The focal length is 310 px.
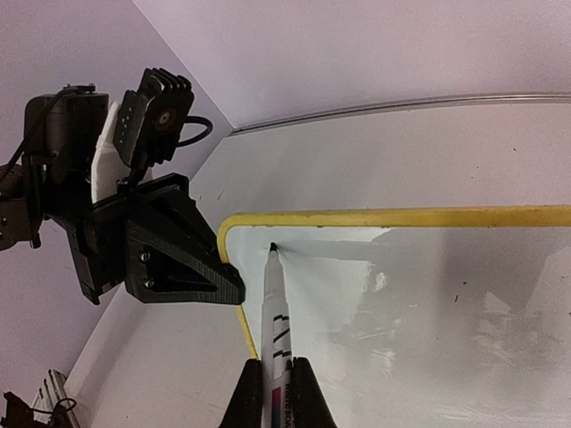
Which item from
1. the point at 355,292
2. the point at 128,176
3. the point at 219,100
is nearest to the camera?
the point at 355,292

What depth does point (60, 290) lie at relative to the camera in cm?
49.7

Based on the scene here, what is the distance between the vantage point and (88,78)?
51.3 cm

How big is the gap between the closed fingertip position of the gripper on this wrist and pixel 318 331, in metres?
0.070

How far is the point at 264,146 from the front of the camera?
0.610 meters

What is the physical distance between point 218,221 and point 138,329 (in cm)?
23.3

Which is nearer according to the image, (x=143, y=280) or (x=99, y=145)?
(x=99, y=145)

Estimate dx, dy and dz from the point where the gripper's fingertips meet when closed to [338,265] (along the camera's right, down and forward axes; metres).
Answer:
(0.024, -0.029, 0.037)

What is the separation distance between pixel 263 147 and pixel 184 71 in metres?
0.309

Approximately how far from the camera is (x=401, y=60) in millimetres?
438

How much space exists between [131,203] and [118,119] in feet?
0.168

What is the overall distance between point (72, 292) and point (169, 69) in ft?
1.794

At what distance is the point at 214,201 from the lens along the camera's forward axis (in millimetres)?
573

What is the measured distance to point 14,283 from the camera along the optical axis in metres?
0.426

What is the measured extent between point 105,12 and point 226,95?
1.196ft

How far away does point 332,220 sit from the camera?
0.388 feet

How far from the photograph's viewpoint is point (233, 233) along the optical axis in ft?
0.513

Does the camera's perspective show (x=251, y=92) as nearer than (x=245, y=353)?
No

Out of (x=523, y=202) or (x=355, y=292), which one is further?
(x=523, y=202)

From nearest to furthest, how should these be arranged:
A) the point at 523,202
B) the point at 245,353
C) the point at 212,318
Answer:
the point at 523,202 < the point at 245,353 < the point at 212,318

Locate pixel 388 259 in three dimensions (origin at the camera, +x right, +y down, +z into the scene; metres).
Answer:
(0.043, 0.018, 0.116)

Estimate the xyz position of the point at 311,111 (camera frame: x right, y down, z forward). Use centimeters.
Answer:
(7.1, -22.1, 63.4)

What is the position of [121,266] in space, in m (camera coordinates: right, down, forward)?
(-0.101, 0.033, 0.179)

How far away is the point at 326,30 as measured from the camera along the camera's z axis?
45.7 cm

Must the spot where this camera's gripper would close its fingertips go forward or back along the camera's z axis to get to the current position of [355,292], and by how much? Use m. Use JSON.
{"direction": "forward", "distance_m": 0.039}

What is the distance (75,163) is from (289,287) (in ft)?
0.580

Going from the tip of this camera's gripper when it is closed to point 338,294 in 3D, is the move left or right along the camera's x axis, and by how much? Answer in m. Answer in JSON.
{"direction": "right", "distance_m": 0.026}
